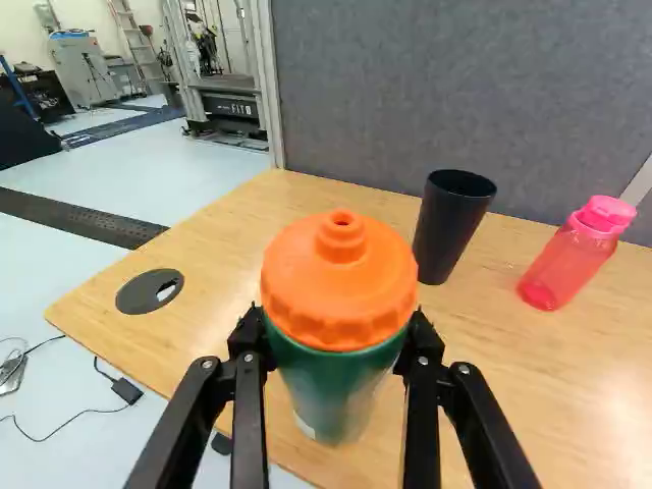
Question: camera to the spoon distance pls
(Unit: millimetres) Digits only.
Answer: not visible

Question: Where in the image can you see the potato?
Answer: not in frame

Question: Guess how far the black cup is from the lens. (Unit: millimetres) Digits only.
Answer: 329

